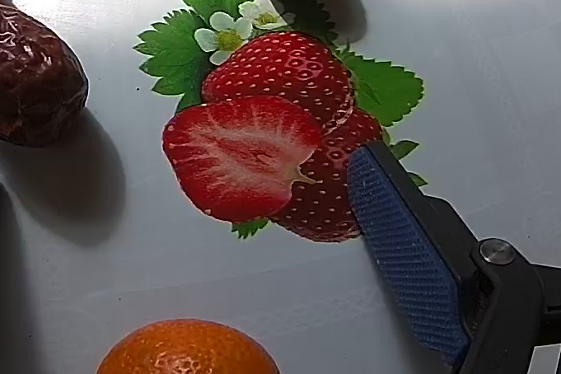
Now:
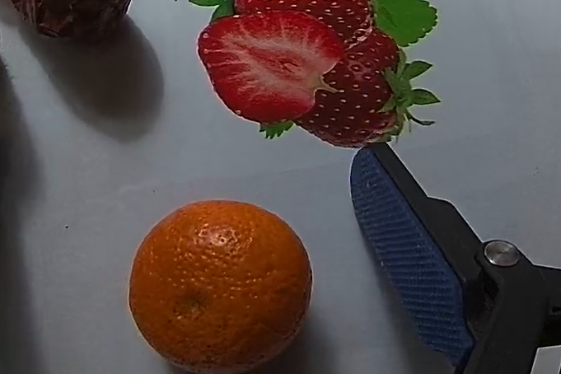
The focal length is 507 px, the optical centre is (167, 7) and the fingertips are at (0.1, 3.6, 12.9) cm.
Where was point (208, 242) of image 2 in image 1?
[165, 373]
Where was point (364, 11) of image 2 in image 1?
[344, 89]
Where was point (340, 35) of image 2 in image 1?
[318, 119]
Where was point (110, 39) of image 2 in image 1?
[67, 138]
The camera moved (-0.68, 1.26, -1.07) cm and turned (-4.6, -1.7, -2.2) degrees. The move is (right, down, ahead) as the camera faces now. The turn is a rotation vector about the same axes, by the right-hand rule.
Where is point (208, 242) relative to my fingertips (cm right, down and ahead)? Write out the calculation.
Same point in image 1: (165, 373)
Lens distortion: too large to triangulate
Estimated depth ≈ 8.3 cm
Right of the camera ≈ 0.7 cm
Down from the camera ≈ 4.2 cm
Offset = (right, down, depth) - fingertips = (0.7, 4.2, 8.3) - (0.1, 3.6, 12.9) = (0.6, 0.6, -4.6) cm
If I closed now, would that point be between the fingertips? maybe
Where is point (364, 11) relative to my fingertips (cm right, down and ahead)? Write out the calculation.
Same point in image 1: (344, 89)
Lens distortion: too large to triangulate
Estimated depth ≈ 14.2 cm
Right of the camera ≈ 5.8 cm
Down from the camera ≈ 0.1 cm
Offset = (right, down, depth) - fingertips = (5.8, 0.1, 14.2) - (0.1, 3.6, 12.9) = (5.7, -3.5, 1.3) cm
If I closed now, would that point be between the fingertips? no
